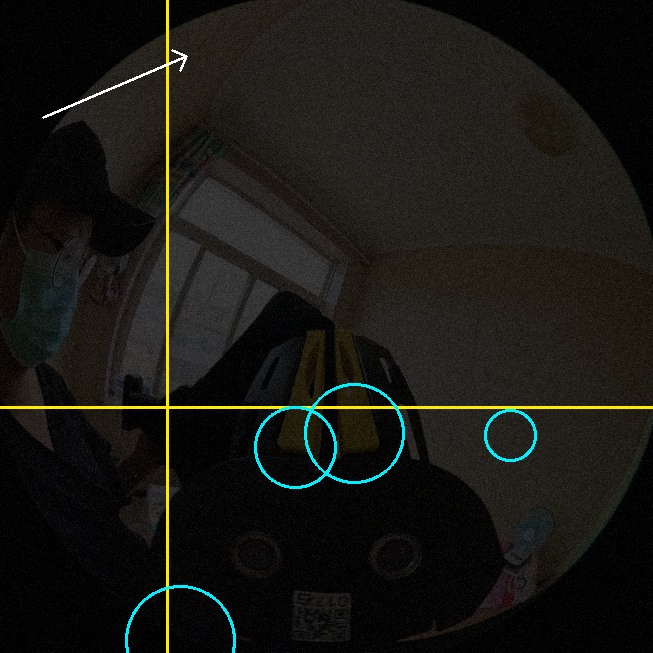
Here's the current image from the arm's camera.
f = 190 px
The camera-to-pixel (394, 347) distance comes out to 7 ft.
